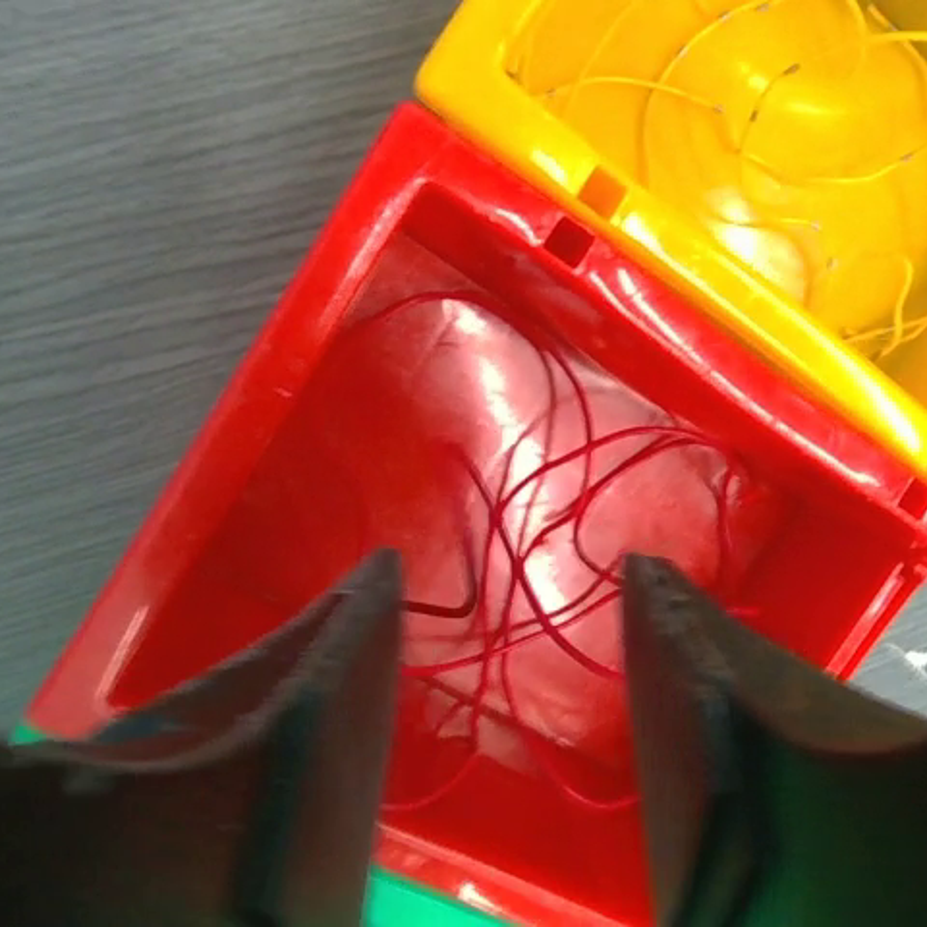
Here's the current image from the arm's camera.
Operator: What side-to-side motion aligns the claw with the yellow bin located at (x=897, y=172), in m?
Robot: Around 0.104 m to the right.
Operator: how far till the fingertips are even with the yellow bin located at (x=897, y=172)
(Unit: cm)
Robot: Around 13.2 cm forward.
